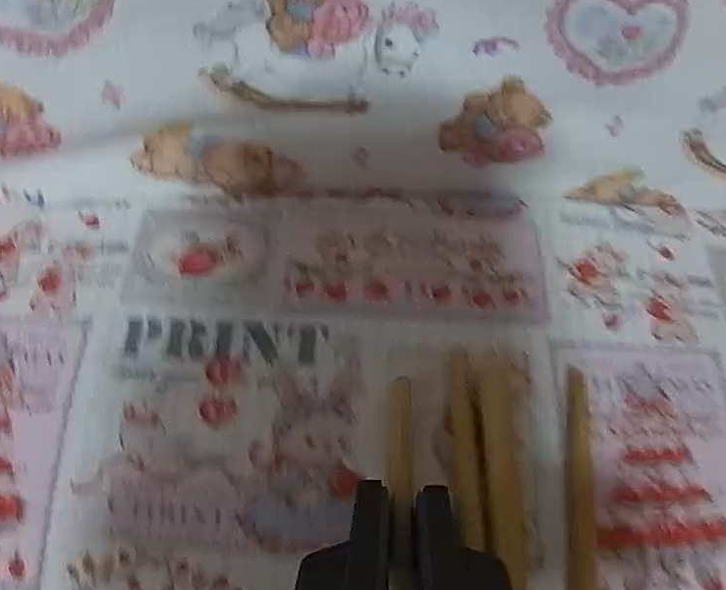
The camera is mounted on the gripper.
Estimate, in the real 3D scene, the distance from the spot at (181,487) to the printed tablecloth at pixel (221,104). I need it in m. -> Roughly 0.093m
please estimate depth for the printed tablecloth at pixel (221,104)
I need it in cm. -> Roughly 14.5cm
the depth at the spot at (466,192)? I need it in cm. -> Roughly 17.9cm
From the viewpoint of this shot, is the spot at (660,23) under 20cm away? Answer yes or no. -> Yes
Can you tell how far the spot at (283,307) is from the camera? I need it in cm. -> Roughly 15.7cm
